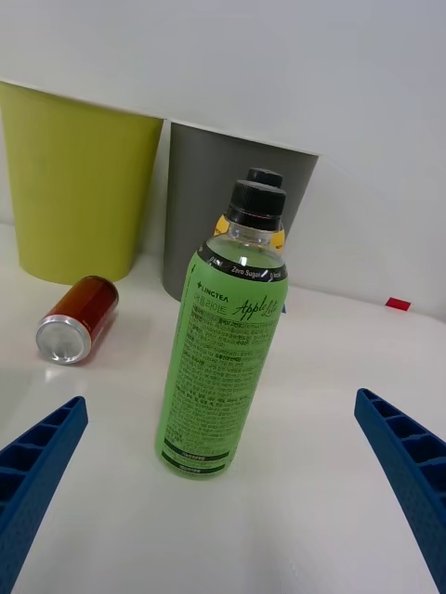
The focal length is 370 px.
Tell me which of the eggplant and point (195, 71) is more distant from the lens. eggplant not visible
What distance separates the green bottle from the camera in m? 0.214
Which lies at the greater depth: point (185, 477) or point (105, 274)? point (105, 274)
